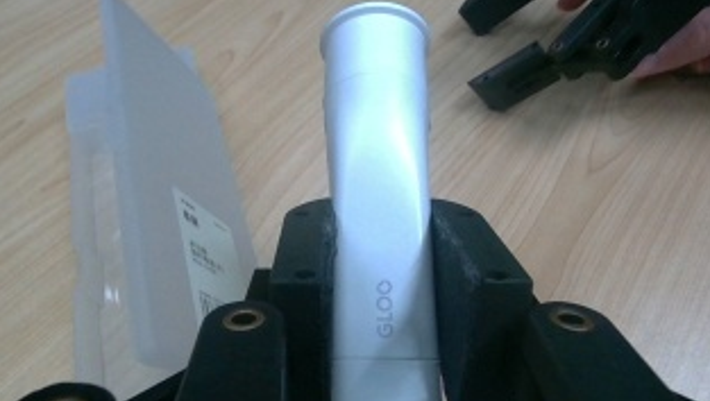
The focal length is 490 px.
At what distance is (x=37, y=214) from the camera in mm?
239

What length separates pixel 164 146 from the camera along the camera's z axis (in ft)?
0.555

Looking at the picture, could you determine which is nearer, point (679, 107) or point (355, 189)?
point (355, 189)

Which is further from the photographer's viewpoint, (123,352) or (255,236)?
(255,236)

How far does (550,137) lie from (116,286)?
226 millimetres

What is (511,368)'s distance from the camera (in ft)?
0.259

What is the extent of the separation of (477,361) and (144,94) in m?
0.152

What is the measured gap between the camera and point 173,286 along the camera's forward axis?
0.130 m

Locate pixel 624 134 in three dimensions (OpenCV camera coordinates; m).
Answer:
(0.139, -0.034, 0.262)

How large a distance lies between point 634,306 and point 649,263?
2.4 cm

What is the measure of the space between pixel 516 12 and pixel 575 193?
12.6cm

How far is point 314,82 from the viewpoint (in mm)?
293

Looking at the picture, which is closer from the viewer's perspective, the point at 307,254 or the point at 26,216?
the point at 307,254

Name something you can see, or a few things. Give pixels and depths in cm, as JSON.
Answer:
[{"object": "white glue stick", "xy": [379, 193], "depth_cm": 10.1}, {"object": "translucent plastic case", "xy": [155, 195], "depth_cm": 14.6}]

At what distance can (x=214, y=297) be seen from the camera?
0.145 metres

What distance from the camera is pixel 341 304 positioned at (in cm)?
9.4

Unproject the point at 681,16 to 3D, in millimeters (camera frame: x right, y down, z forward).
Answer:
(140, -79, 221)

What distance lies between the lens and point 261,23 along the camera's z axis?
0.332 m
